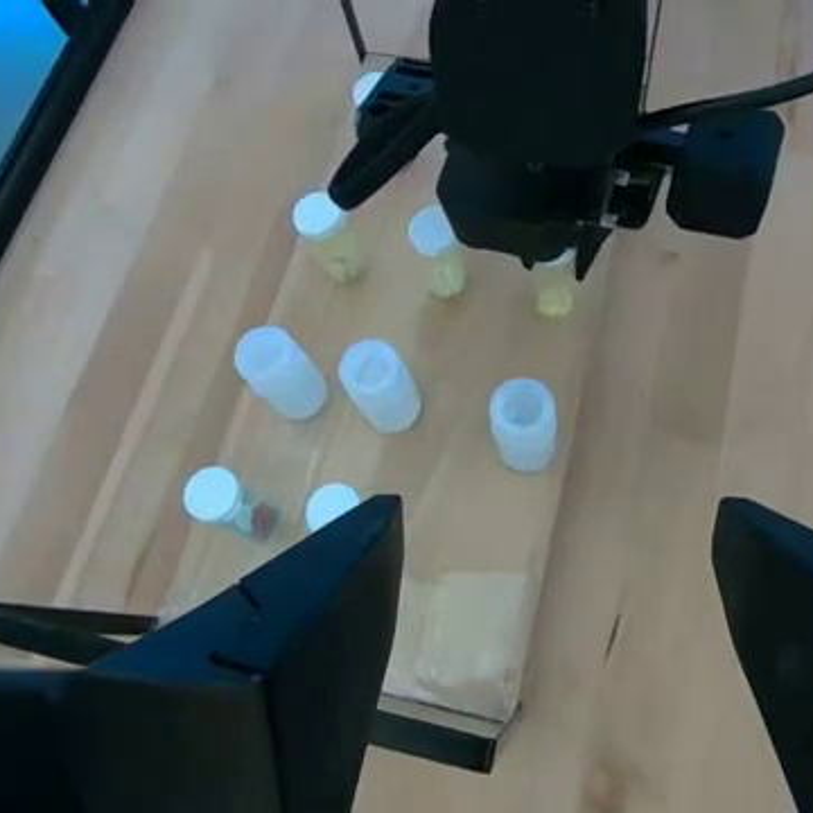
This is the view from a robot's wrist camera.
The direct distance between the small pale whitish plastic bottle @ <321, 222> and the white bottle @ <276, 369> works out to 3.4 inches.
The distance from the camera to the small pale whitish plastic bottle @ <321, 222> comes out to 15.6 inches.
Width-wise, the white bottle @ <276, 369> comes in at 1.3 inches.
